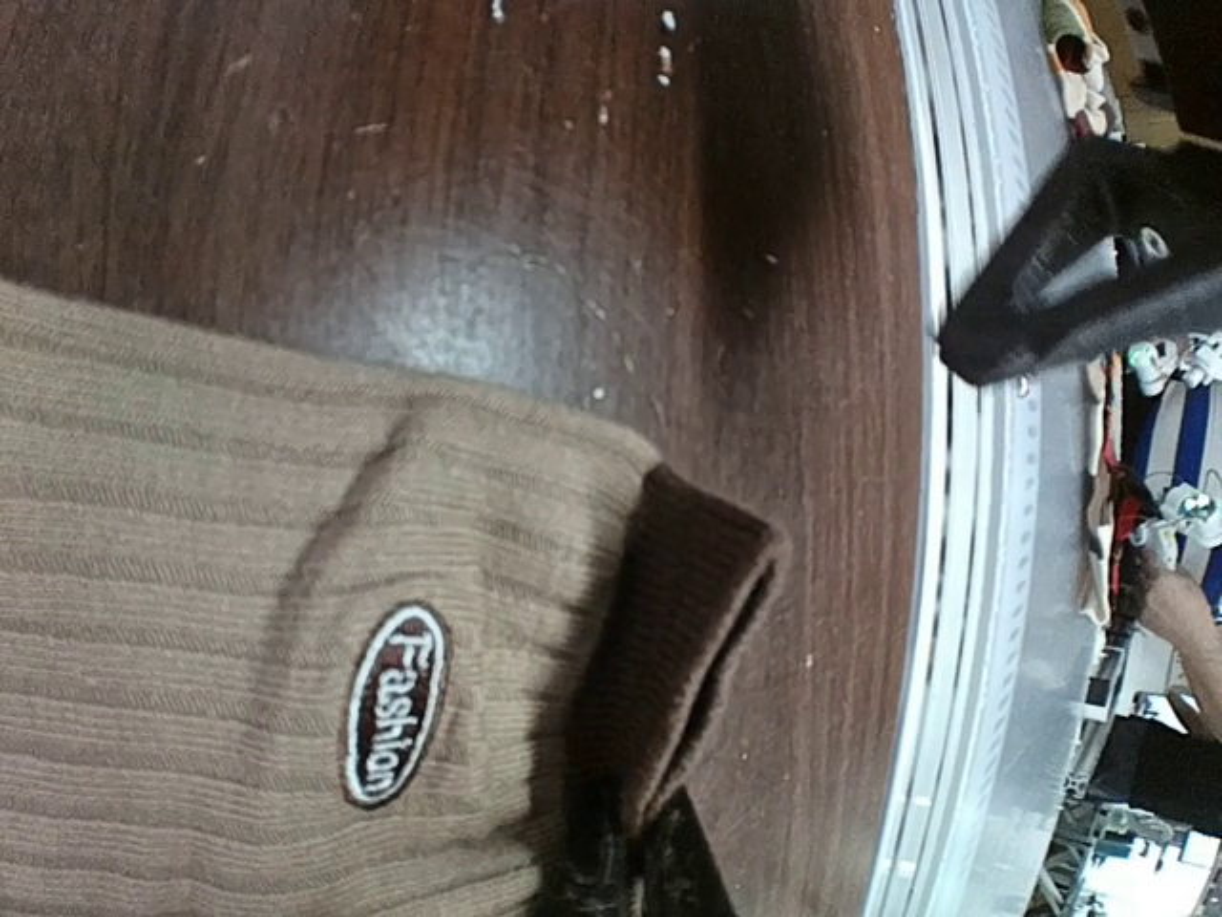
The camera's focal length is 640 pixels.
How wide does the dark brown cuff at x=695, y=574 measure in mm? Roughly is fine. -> Approx. 19 millimetres.
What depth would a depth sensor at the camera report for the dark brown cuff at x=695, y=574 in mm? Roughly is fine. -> Approx. 82 millimetres.
